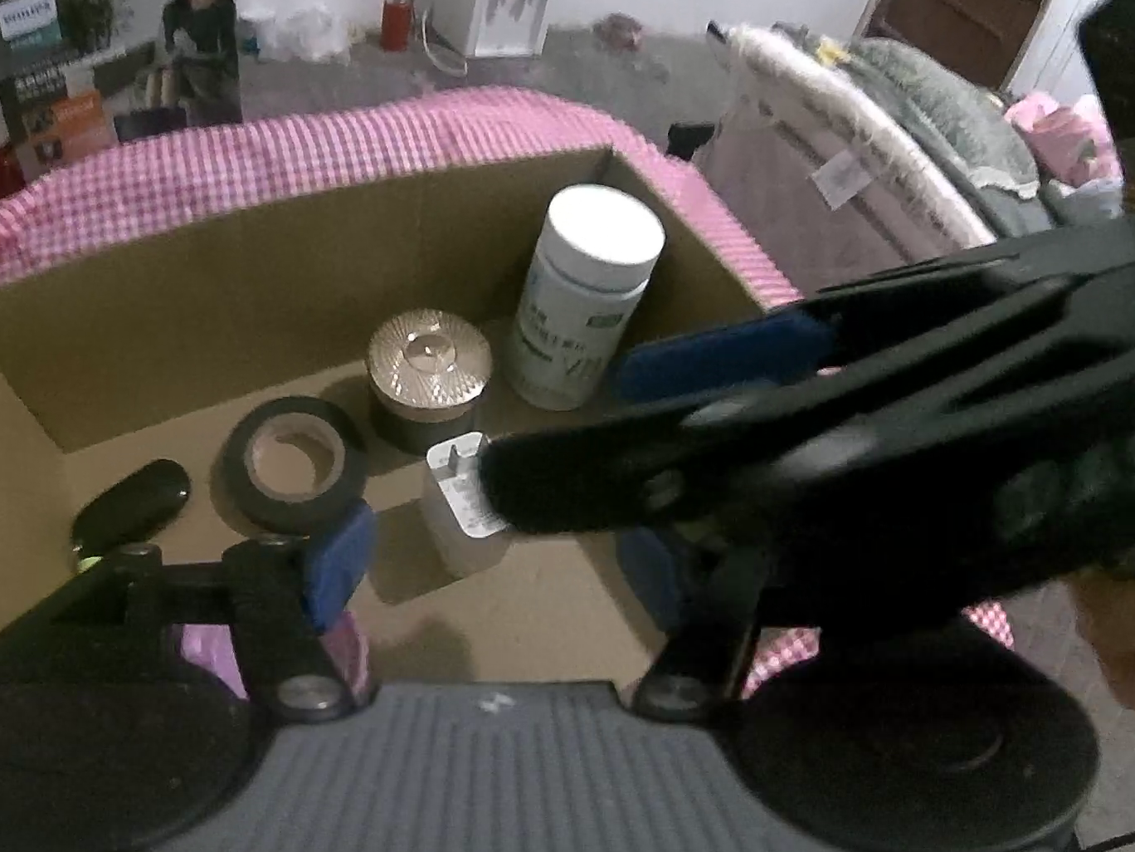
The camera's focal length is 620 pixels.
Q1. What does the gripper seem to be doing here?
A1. Picking items from a box

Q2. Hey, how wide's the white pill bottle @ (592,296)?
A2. approximately 0.053 meters

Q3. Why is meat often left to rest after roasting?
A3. So it keeps its juices

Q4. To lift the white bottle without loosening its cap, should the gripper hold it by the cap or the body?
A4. Body

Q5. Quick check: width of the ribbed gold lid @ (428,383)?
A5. approximately 0.057 meters

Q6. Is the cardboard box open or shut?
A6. Open at the top

